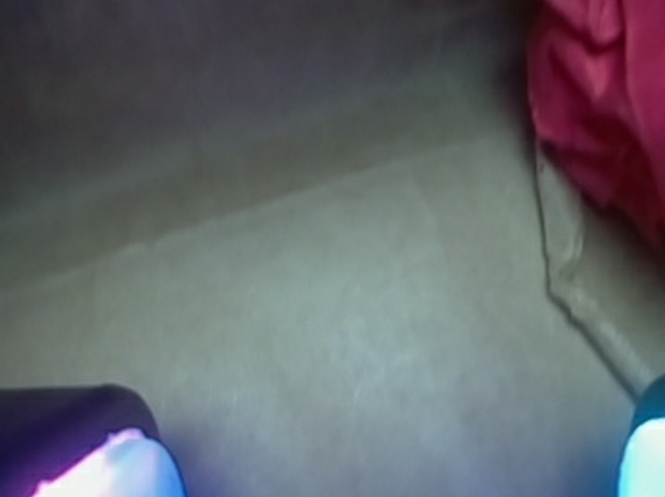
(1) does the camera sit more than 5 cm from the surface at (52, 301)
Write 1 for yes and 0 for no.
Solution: 1
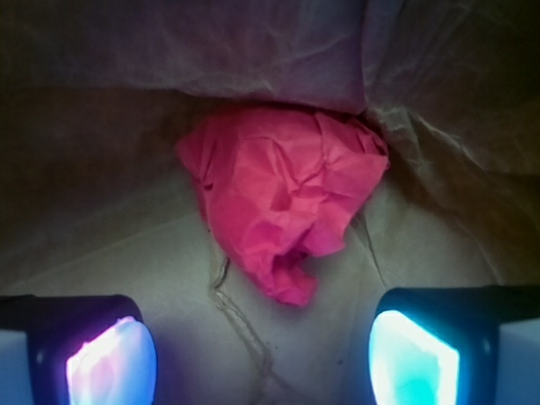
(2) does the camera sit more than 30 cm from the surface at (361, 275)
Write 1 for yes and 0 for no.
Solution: 0
